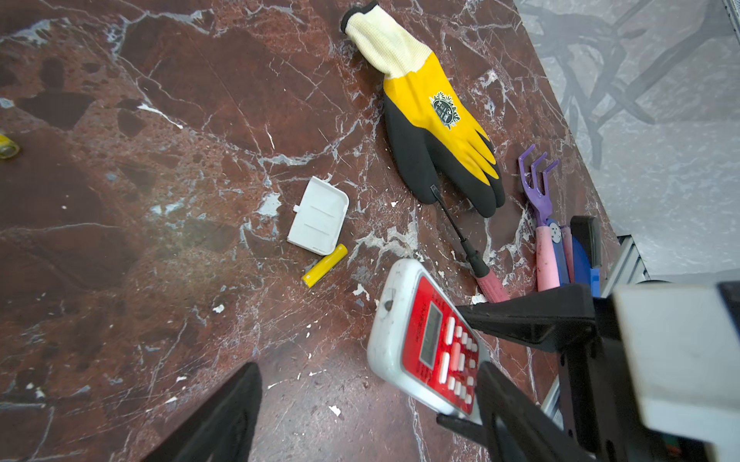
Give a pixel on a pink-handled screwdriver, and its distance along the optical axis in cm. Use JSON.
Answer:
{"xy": [468, 247], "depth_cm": 28.4}

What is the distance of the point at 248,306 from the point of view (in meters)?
0.19

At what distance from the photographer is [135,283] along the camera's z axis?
160mm

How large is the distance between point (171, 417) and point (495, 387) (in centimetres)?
18.6

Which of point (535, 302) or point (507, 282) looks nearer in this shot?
point (535, 302)

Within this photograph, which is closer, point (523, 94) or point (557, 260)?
point (557, 260)

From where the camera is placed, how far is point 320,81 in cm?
24.9

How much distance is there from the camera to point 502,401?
73mm

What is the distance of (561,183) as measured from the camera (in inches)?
17.39

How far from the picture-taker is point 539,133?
43.6 cm

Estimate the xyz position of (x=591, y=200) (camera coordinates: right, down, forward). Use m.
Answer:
(0.419, -0.053, 0.488)

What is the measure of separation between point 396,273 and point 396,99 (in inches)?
7.58

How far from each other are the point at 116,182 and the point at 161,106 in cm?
5.9

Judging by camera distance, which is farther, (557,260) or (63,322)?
(557,260)

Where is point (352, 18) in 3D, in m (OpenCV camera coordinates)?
(-0.015, -0.185, 0.242)

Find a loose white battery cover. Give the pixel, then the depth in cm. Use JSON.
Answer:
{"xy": [318, 216], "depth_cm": 22.1}

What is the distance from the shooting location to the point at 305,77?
0.24 m

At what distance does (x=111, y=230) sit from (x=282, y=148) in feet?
0.40

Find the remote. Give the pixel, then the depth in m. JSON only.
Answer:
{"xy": [424, 340], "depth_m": 0.126}

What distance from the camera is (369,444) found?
0.21 m
